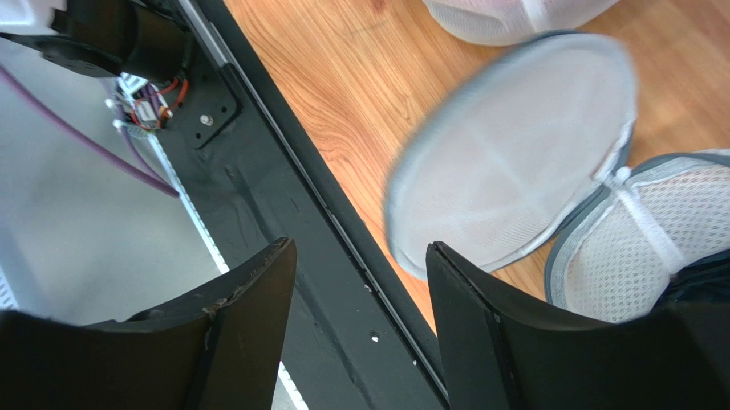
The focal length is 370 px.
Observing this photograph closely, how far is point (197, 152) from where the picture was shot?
373 mm

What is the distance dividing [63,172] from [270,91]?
1.036 feet

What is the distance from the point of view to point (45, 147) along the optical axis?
1.533 feet

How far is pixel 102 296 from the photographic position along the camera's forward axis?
43.9 cm

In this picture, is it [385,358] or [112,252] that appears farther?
[112,252]

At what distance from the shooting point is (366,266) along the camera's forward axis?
1.049 feet

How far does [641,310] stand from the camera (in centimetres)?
19.8

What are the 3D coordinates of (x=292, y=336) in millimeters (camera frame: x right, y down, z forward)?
(-64, 125, 344)

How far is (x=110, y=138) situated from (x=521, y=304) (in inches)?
18.71

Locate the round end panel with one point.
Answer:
[514,145]

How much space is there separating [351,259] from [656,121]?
24.3cm

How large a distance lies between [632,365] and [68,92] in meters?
0.58

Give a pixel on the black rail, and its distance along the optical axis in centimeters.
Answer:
[257,154], 35.1 centimeters

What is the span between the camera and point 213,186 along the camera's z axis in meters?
0.37

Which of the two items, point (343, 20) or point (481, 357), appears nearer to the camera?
point (481, 357)

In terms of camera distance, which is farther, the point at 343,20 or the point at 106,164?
the point at 106,164

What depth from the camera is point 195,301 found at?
3.36 inches

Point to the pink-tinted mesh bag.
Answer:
(514,17)

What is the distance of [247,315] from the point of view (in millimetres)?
93

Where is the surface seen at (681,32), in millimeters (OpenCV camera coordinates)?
(204, -109, 232)
